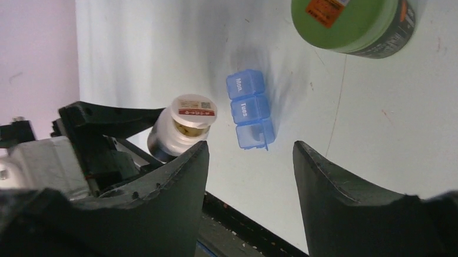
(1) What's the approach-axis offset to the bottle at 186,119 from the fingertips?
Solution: 5.0 cm.
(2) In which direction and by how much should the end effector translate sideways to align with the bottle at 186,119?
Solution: Left 5.4 cm.
